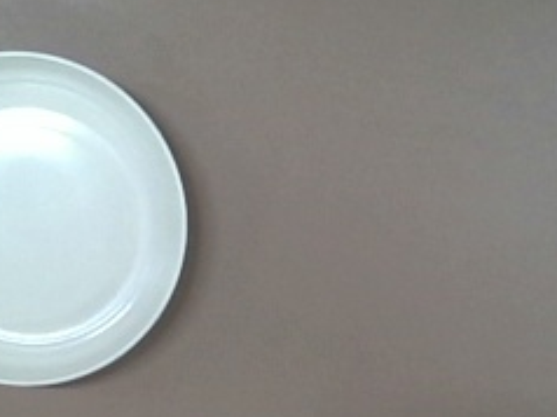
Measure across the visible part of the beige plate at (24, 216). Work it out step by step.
True size: about 20.0 cm
Edges: (21, 52), (21, 385)
Size in pixels = 385 - 52 = 333 px
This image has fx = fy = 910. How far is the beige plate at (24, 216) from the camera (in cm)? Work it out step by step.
Distance = focal length * true size / size in pixels = 910 * 20.0 / 333 = 54.7 cm
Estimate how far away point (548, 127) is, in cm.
55.6
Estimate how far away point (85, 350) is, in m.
0.56
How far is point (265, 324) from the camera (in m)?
0.58
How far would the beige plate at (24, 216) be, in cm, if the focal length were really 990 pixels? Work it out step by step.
Distance = focal length * true size / size in pixels = 990 * 20.0 / 333 = 59.5 cm
